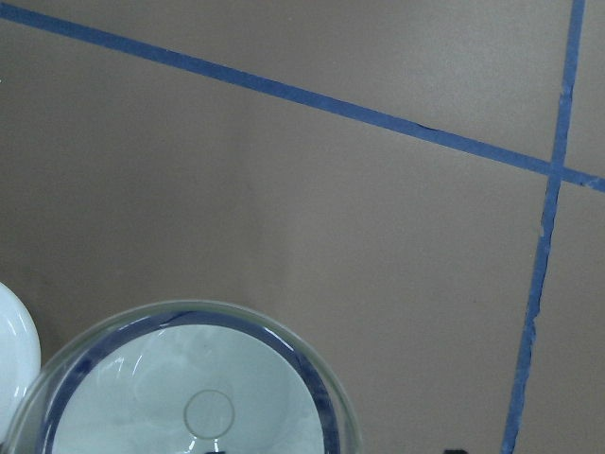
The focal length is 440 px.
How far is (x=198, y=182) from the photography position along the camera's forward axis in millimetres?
270

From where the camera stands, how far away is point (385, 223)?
0.282m

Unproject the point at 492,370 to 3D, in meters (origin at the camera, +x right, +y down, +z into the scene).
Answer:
(0.121, 0.090, 0.281)

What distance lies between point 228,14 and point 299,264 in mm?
168

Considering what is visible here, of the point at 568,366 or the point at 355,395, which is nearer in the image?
the point at 355,395

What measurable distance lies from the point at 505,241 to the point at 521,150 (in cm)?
6.4

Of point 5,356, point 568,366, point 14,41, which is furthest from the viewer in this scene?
point 568,366

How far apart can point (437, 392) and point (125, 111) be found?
0.852ft

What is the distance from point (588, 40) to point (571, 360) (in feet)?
0.749

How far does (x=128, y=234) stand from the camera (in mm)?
262

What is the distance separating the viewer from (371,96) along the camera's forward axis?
29.1 centimetres

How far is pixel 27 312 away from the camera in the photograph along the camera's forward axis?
24.3cm

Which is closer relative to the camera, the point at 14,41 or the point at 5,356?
the point at 5,356

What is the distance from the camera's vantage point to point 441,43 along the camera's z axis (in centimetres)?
30.2

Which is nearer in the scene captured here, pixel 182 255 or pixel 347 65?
pixel 182 255

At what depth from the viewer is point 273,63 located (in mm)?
285

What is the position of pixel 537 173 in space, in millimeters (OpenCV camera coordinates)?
(160, -38, 300)

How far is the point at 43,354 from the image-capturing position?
248 millimetres

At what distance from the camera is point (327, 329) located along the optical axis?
269 millimetres

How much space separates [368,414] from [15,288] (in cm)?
21.9

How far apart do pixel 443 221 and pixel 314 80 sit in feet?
0.410

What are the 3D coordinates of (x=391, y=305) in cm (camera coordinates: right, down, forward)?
(5.6, 4.8, 27.7)

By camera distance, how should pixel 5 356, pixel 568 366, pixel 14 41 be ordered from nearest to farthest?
pixel 5 356 → pixel 14 41 → pixel 568 366
